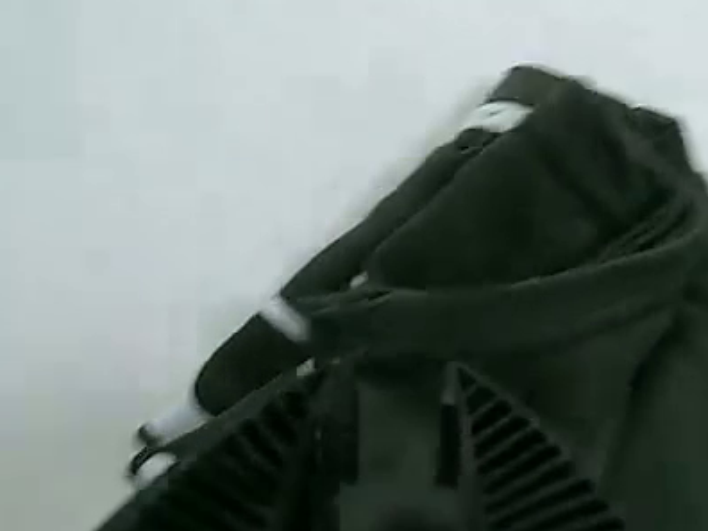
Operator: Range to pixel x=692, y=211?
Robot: 214 millimeters
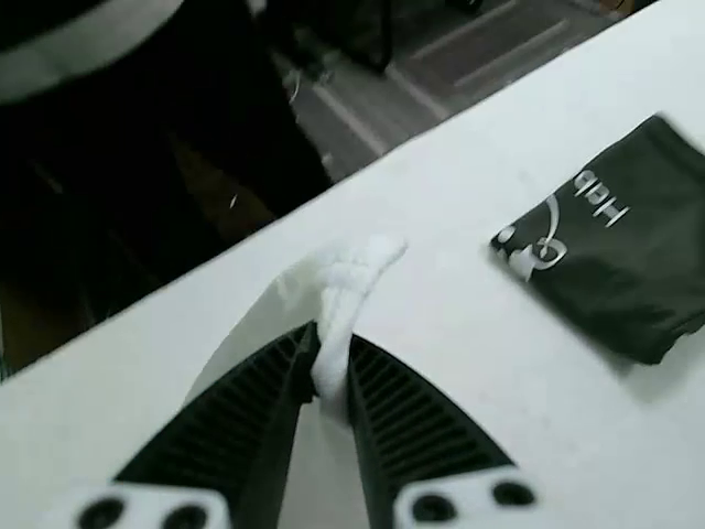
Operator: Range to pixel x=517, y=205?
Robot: 446 millimeters
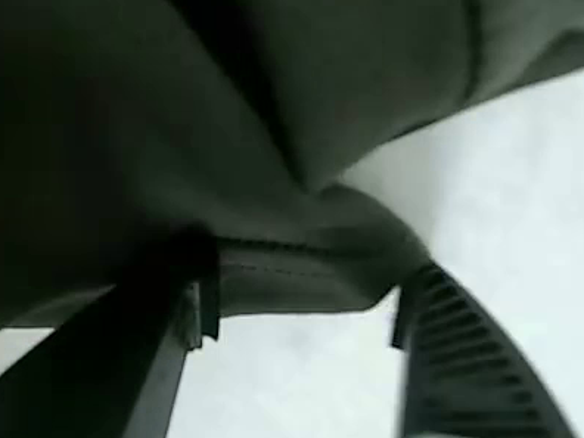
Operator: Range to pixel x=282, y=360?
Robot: 142 millimeters
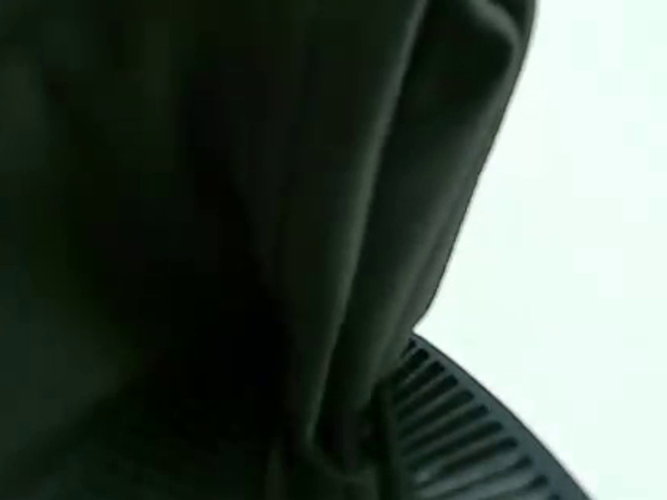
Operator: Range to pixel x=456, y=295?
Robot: 153 millimeters
